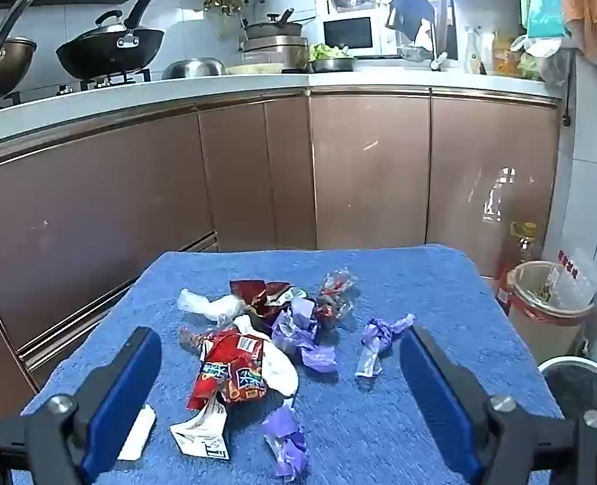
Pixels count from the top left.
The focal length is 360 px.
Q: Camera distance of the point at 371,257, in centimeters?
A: 62.3 centimeters
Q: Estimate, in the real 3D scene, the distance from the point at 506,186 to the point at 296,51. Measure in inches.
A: 42.8 inches
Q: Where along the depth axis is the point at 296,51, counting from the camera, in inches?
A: 59.1 inches
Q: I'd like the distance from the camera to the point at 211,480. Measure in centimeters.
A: 26.2 centimeters
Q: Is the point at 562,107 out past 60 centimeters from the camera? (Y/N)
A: Y
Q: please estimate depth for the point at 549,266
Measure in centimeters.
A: 87.7 centimeters
